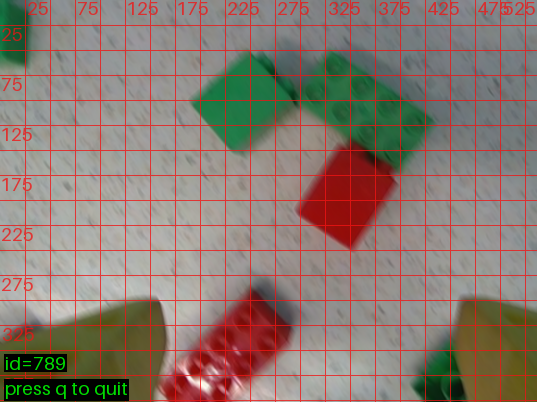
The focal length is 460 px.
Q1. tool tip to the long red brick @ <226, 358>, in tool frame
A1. left 3.9 centimeters, down 11.6 centimeters, forward 8.6 centimeters

